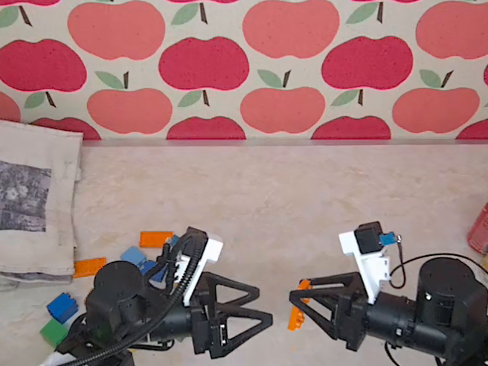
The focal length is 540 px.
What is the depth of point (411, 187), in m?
1.159
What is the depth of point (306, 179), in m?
1.181
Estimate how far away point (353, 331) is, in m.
0.643
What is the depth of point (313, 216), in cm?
111.5
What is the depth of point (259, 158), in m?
1.218
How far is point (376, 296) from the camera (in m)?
0.661
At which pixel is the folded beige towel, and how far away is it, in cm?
(12, 224), 102.1 cm
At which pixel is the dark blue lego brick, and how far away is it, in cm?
(61, 309), 95.2 cm
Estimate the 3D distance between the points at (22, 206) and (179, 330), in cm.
53.4
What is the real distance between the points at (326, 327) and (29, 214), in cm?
64.5
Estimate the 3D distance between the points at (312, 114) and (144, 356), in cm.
64.1
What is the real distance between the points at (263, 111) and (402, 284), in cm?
65.2
